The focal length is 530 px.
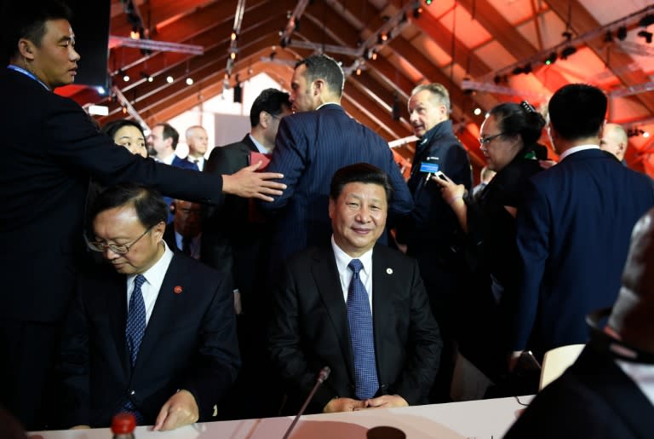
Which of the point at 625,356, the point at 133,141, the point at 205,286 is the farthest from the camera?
the point at 133,141

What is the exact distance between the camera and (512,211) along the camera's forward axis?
2.43 metres

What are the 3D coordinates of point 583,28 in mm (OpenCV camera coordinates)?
(3676, -2731, 7617)

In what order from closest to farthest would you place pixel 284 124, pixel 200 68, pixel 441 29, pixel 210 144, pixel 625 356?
1. pixel 625 356
2. pixel 284 124
3. pixel 441 29
4. pixel 200 68
5. pixel 210 144

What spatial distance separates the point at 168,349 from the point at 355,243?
76cm

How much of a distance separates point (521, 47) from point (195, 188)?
825 centimetres

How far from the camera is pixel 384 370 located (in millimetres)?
1896

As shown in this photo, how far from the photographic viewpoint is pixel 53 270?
5.95 ft

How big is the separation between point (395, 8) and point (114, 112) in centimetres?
736

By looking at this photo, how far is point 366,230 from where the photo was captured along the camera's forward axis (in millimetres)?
2006

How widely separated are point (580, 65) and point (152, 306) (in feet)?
28.5

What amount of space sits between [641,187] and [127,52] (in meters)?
10.00

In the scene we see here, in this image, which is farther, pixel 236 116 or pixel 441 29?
pixel 236 116

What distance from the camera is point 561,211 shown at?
2.03 m

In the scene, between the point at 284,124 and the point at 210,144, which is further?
the point at 210,144

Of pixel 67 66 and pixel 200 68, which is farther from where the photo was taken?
pixel 200 68

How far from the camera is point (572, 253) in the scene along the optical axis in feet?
6.66

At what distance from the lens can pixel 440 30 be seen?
9.95m

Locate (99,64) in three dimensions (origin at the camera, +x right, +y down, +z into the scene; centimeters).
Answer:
(-199, -135, 464)

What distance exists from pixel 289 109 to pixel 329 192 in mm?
894

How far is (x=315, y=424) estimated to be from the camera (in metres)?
1.27

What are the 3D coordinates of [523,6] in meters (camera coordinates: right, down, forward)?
(3.10, -3.36, 8.40)

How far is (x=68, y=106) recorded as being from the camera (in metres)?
1.82
